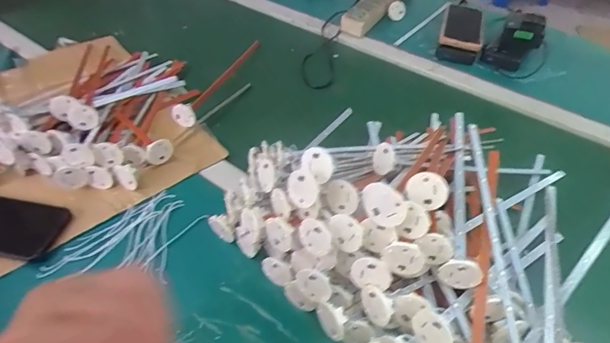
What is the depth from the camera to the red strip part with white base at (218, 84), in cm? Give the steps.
Edge pixels: (191, 108), (259, 43)
True span across the view ≈ 17.1 cm
Span in pixels = √((259 − 191)² + (108 − 43)²) = 94 px
Focal length ≈ 410 px
Distance = focal length × true span / span in pixels = 410 × 17.1 / 94 = 74.6 cm
